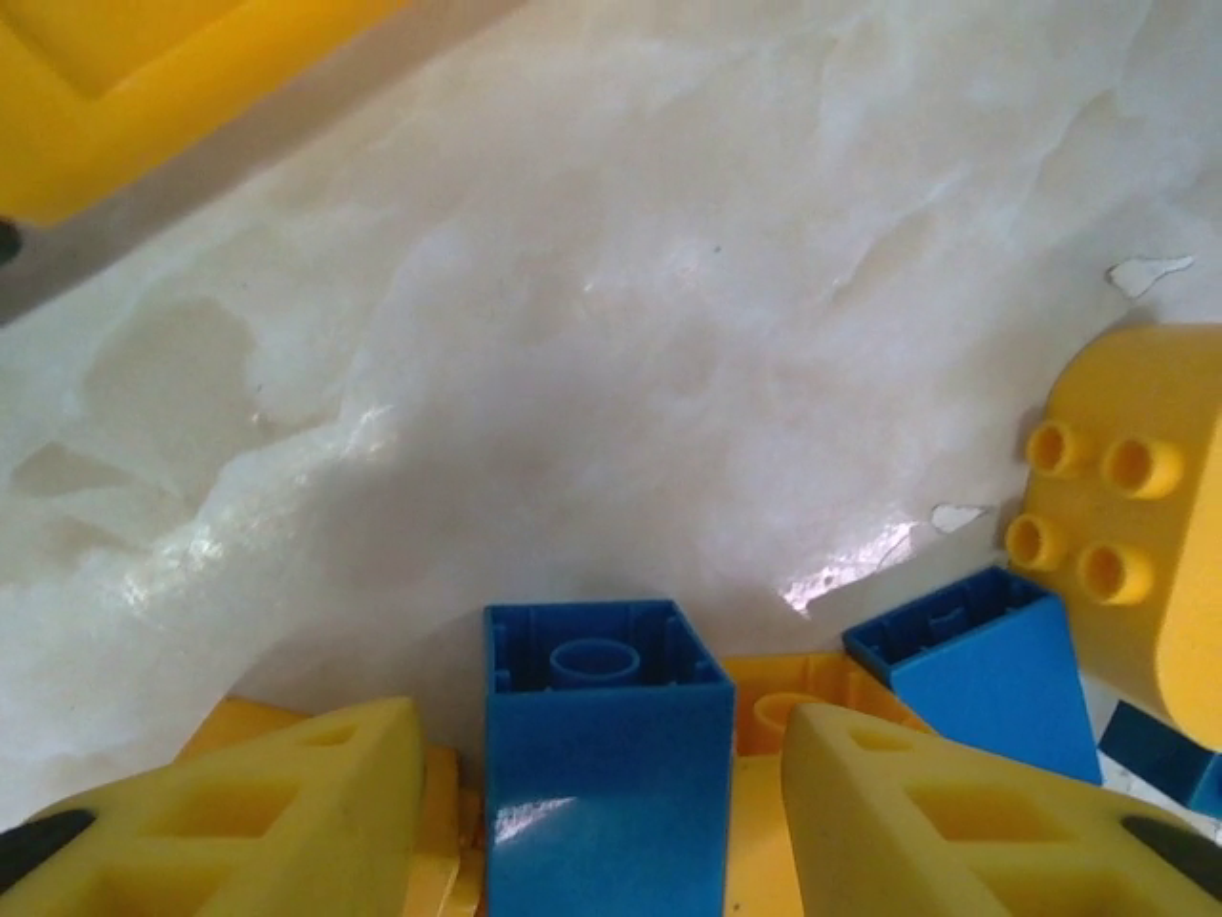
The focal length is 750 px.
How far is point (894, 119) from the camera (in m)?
0.117
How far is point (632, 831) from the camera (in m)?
0.096
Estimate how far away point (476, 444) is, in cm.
11.6
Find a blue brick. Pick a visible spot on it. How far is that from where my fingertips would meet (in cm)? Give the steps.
Where the fingertips would meet: pixel (604, 739), depth ~ 9.4 cm
Blue brick: pixel (608, 696), depth ~ 9.3 cm
Forward = object depth - fingertip depth = 9.3 - 9.4 = -0.1 cm
Right of the fingertips ~ 0.0 cm
Down from the fingertips ~ -0.6 cm
Total distance = sqrt(forward**2 + right**2 + down**2) = sqrt((-0.1)**2 + 0.0**2 + (-0.6)**2) = 0.6 cm
